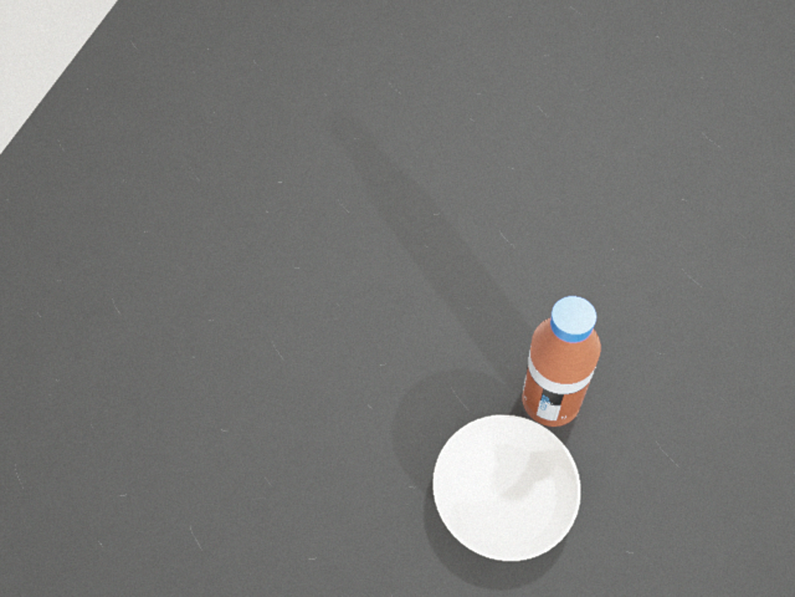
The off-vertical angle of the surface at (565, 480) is 31°.
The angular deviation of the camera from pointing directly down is 31°.
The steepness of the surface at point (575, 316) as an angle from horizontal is 0°.
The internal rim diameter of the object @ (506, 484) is 11.2 cm.
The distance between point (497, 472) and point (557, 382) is 10.9 cm.
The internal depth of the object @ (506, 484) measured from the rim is 2.6 cm.
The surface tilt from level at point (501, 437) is 53°.
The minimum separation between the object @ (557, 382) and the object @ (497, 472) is 1.2 cm.
